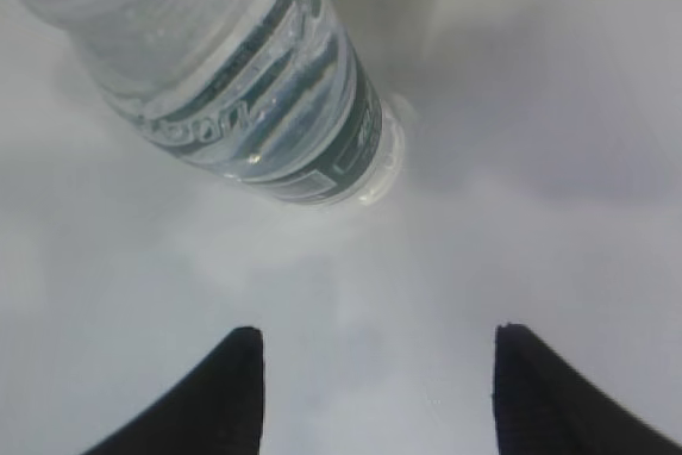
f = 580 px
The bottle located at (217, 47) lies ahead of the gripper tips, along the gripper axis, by 2.2 cm.
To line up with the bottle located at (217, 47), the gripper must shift left.
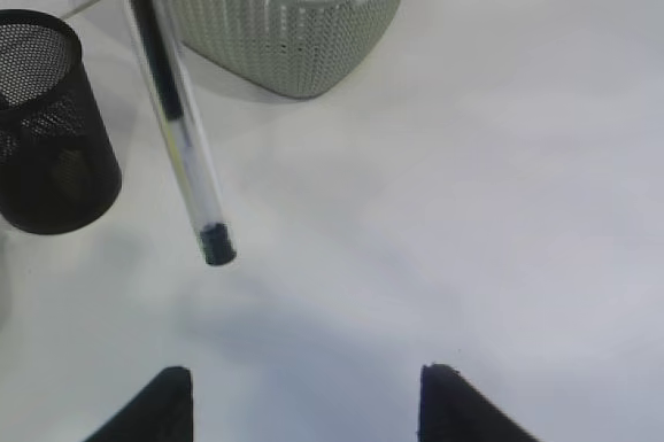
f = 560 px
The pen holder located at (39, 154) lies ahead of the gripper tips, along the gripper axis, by 20.2 cm.
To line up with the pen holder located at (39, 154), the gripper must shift left.
